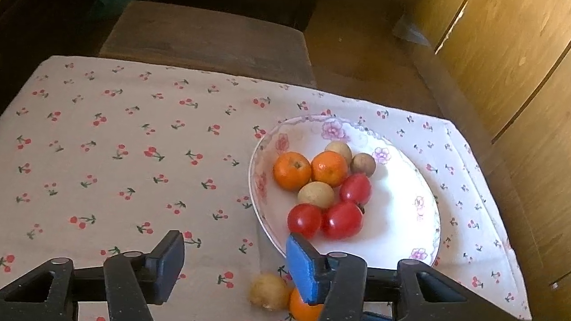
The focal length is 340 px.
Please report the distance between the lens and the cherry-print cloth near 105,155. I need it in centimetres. Approx. 27.4 centimetres.
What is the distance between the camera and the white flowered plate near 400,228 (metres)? Approx. 0.283 metres.
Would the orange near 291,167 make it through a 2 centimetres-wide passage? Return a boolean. False
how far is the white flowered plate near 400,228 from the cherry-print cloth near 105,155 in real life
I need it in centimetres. Approx. 27.5 centimetres.
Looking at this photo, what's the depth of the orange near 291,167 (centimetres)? Approx. 27.5 centimetres.
